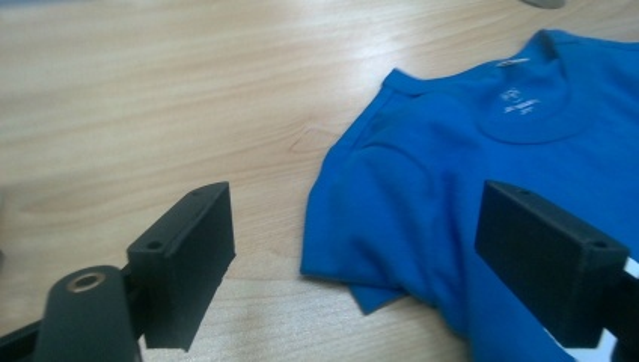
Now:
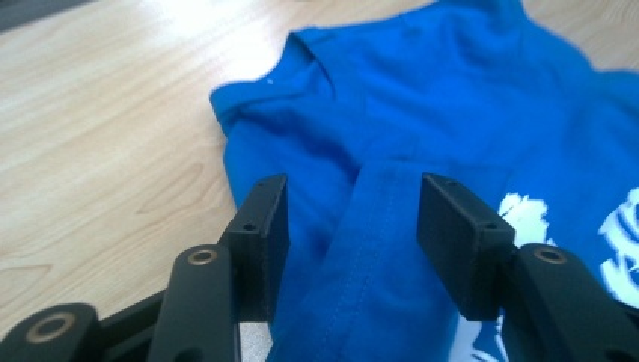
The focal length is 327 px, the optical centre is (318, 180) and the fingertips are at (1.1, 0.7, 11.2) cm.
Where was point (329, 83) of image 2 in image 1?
[565, 84]
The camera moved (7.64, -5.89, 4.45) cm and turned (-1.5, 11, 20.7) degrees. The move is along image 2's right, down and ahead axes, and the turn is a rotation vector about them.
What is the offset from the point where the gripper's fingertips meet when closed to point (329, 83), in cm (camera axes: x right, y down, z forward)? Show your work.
Match in image 1: (565, 84)
Lens distortion: small
With the camera's turn undone = (565, 84) rotated by (1.5, -11, -20.7) degrees = (437, 22)
Parallax in x = 437 - 329 = 108 px
Pixels from centre = 437 - 318 = 119 px
Depth = (focal length · move right - pixels from centre · move ahead) / parallax = (327 · 7.64 - 119 · 4.45) / 108 = (2498.28 - 529.55) / 108 = 1968.73 / 108 = 18.2 cm
Right of the camera = (x - centre x) · depth / focal length = (329 - 318) · 18.2 / 327 = 0.6 cm
Down from the camera = (y - centre y) · depth / focal length = (83 - 180) · 18.2 / 327 = -5.4 cm
Offset = (right, down, depth) - fingertips = (0.6, -5.4, 18.2) - (1.1, 0.7, 11.2) = (-0.5, -6.1, 7.0) cm
Between the fingers? no
